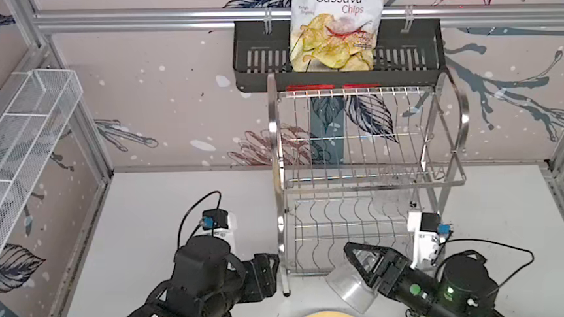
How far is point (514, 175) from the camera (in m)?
1.215
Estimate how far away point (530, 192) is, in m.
1.195
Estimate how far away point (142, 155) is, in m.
1.251
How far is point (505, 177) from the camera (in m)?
1.221
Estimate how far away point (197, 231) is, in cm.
68.6
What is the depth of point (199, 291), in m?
0.589
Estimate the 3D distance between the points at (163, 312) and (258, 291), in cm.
15.6
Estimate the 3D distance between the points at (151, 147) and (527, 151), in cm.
98.0
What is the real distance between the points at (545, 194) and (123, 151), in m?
1.081
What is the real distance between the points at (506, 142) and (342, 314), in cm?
66.7
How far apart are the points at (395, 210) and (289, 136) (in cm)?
34.0
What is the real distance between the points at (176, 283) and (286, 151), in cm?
71.5
